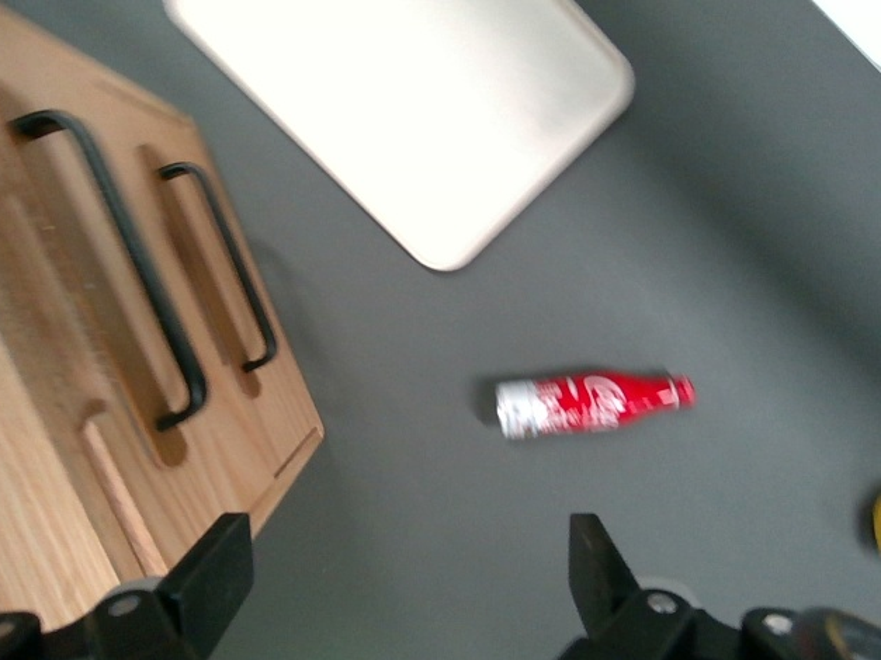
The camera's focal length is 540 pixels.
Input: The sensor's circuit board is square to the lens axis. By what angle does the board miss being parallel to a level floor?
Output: 8 degrees.
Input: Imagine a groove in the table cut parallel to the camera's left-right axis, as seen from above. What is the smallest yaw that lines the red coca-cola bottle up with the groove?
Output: 7 degrees.
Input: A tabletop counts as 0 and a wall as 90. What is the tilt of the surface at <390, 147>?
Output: 1 degree.
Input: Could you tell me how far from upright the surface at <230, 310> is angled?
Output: 0 degrees.
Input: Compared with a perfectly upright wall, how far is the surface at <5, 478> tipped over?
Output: 87 degrees.
